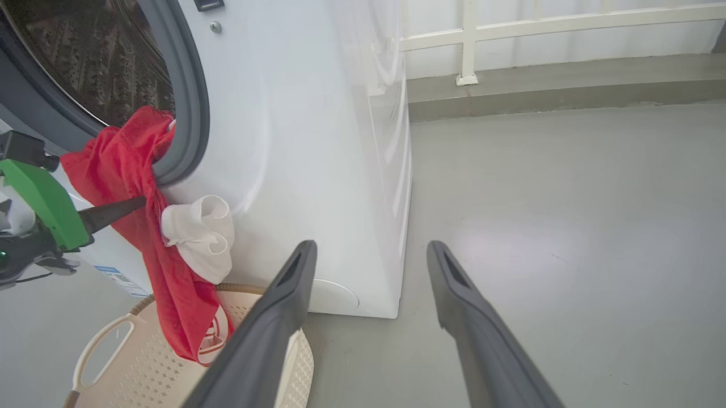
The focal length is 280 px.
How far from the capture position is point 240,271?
395mm

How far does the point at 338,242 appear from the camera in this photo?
1.023 feet

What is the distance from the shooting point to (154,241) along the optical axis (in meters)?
0.303

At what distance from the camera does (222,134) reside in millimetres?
262

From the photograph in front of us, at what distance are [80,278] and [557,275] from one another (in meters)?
1.065

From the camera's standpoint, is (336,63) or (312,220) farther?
(312,220)

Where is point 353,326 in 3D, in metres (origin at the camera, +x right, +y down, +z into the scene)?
(-0.016, 0.204, 0.445)

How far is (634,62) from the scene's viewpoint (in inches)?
31.01

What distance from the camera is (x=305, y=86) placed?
0.198 m

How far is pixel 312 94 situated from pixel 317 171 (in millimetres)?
70

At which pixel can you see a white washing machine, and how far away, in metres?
[317,141], 0.227 metres

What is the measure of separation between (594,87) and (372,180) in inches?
33.37

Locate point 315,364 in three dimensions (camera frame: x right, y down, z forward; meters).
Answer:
(-0.074, 0.248, 0.413)

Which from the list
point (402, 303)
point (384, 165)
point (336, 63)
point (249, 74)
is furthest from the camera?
point (402, 303)

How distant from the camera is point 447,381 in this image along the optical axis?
359 mm

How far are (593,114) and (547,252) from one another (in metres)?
0.519

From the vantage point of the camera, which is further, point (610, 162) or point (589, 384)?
point (610, 162)

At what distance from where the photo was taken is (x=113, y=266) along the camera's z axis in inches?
18.63
